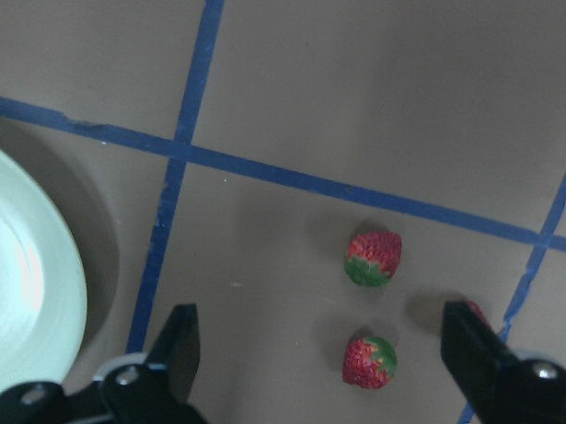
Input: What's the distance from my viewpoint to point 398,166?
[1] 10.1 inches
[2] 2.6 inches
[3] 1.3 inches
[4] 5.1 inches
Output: [1] 10.1 inches
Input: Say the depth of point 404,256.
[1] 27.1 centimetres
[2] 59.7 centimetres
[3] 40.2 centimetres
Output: [1] 27.1 centimetres
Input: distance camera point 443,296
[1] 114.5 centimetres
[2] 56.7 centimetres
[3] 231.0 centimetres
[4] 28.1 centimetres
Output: [4] 28.1 centimetres
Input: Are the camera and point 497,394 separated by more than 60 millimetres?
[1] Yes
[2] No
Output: [1] Yes
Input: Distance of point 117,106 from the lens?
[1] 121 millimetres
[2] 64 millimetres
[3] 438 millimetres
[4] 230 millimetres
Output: [4] 230 millimetres
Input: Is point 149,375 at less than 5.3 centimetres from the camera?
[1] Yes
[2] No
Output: [2] No
